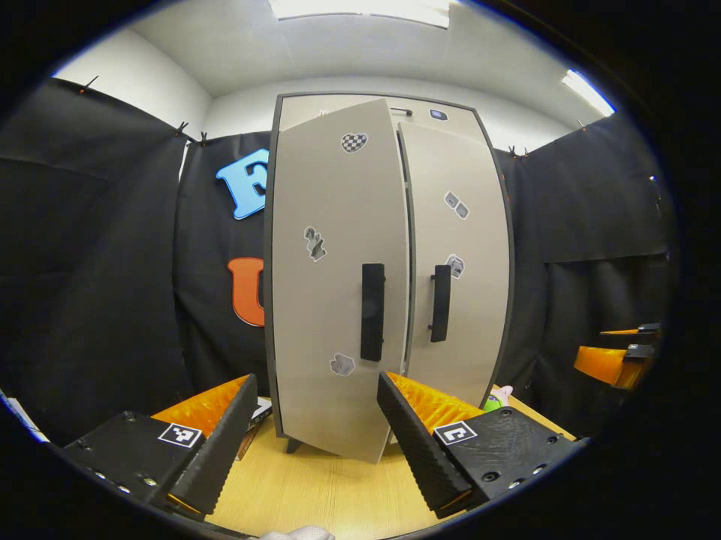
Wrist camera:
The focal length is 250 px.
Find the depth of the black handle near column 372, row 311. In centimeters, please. 32.9
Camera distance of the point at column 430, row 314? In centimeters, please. 34.3
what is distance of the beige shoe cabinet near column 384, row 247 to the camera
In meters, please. 0.323
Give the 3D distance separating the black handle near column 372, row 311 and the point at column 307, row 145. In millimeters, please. 338
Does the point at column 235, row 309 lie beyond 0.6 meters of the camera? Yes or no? yes
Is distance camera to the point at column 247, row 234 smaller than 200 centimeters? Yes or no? yes
